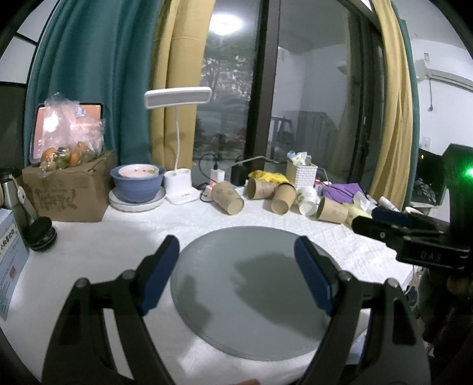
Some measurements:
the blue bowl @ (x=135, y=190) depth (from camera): 41.4cm
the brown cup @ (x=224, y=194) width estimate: 5.9cm
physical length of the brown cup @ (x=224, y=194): 10.3cm
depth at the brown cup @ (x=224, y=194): 48.9cm
